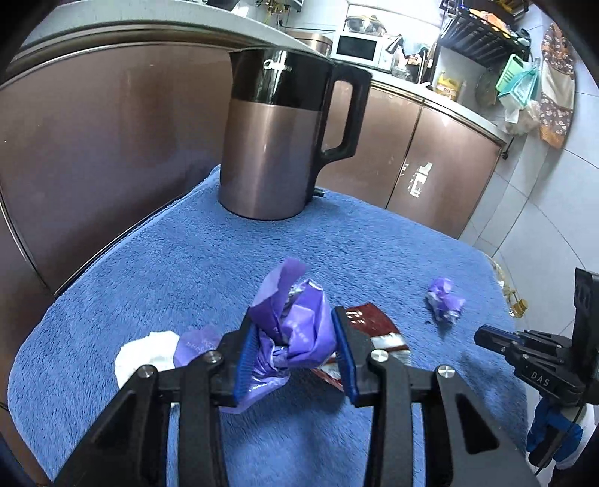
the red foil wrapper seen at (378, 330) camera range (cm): 18.0
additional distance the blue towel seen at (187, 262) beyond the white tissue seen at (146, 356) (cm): 11.2
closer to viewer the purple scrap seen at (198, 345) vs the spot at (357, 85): purple scrap seen at (198, 345)
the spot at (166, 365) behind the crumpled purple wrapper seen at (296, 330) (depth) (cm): 3.1
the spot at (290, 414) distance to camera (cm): 14.5
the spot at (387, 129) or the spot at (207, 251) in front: spot at (207, 251)
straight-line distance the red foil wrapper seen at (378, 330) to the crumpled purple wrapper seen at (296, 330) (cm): 10.9
